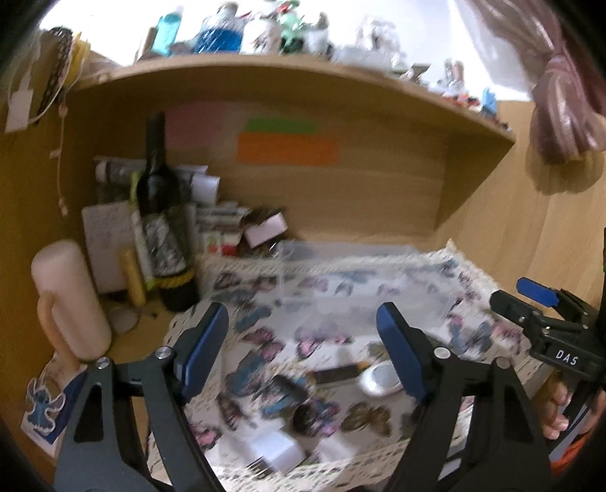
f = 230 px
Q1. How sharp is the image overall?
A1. Somewhat soft and slightly blurry

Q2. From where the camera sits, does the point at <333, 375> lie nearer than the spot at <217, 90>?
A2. yes

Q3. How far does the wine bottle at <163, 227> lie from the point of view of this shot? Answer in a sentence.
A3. It's 261 millimetres away.

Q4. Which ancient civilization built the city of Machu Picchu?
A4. Machu Picchu was built by the Inca in the 15th century.

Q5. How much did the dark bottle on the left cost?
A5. I can't tell the bottle's price from a photo.

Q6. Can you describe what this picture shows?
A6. A black gripper with two jaws reaches toward a wooden desk nook with a butterfly-patterned cloth, a dark bottle, a pink mug-like vessel and a shelf of small items above.

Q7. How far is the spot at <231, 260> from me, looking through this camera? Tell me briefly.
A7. Somewhere near 385 millimetres.

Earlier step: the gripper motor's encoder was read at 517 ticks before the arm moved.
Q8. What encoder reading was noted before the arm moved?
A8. 517 ticks

